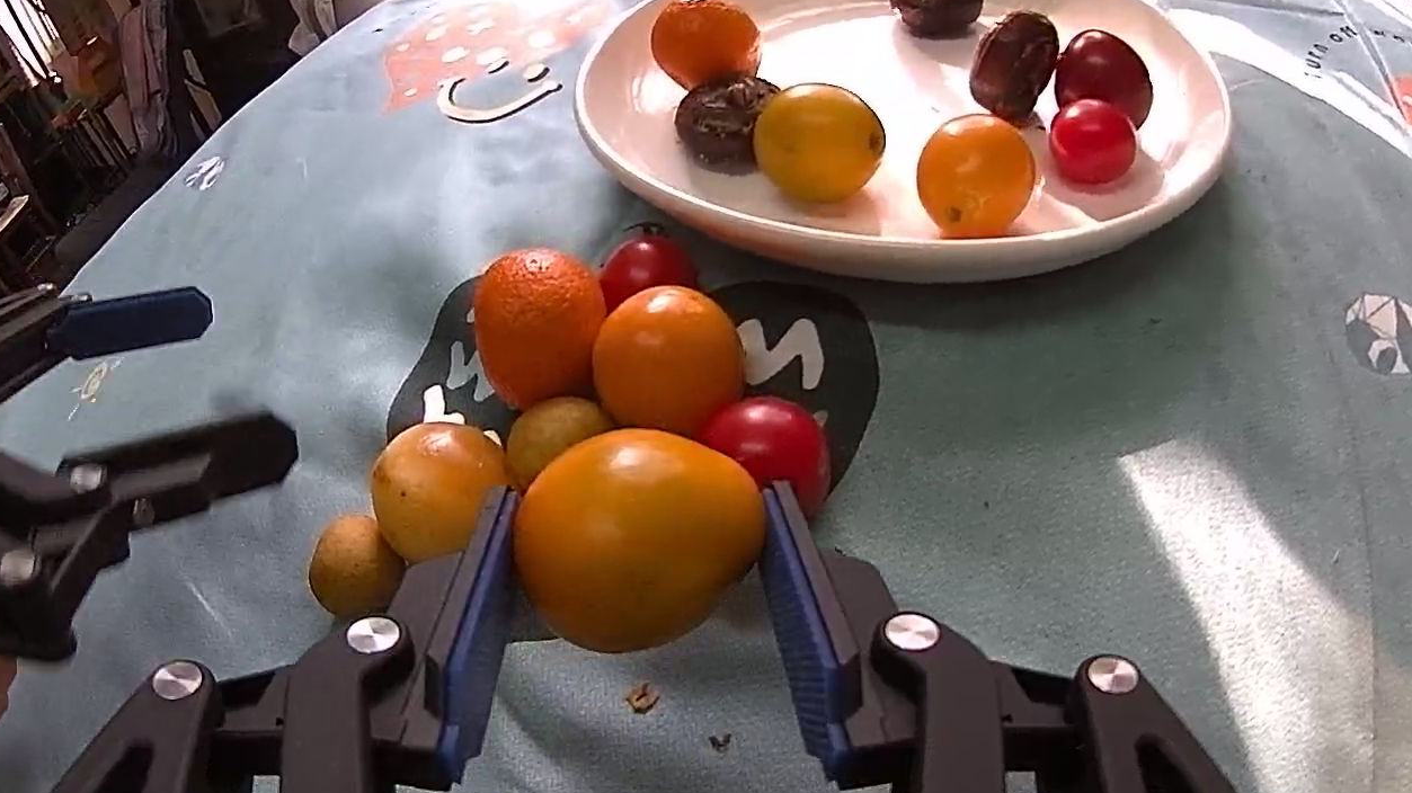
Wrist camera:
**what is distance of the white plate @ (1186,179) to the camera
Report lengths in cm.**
14.9

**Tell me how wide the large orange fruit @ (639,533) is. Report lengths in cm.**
3.5

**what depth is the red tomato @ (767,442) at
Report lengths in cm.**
14.3

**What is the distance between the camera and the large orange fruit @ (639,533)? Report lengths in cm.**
10.0

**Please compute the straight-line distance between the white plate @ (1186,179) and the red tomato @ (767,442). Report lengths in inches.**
5.6

